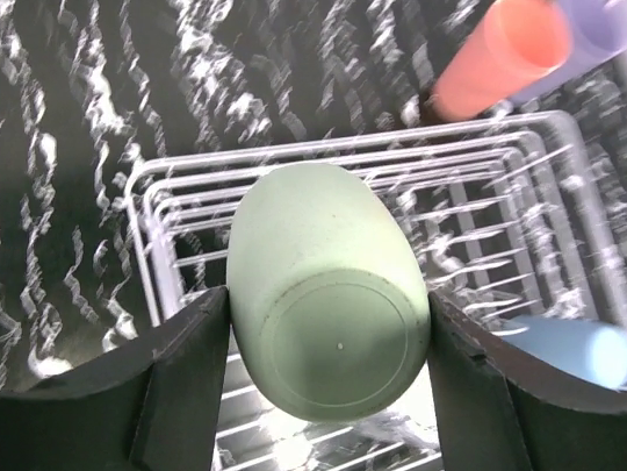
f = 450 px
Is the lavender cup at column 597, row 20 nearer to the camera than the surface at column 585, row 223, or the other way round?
The lavender cup at column 597, row 20.
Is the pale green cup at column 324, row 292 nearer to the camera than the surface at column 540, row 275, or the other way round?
The pale green cup at column 324, row 292.
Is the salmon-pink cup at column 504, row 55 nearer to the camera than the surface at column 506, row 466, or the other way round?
The surface at column 506, row 466.
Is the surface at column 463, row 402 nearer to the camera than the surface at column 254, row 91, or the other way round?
The surface at column 463, row 402.
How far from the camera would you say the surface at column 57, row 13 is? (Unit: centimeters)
43.5 cm.
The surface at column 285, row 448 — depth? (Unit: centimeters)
40.6 cm.
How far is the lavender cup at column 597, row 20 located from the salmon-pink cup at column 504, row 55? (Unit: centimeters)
15.9 cm.
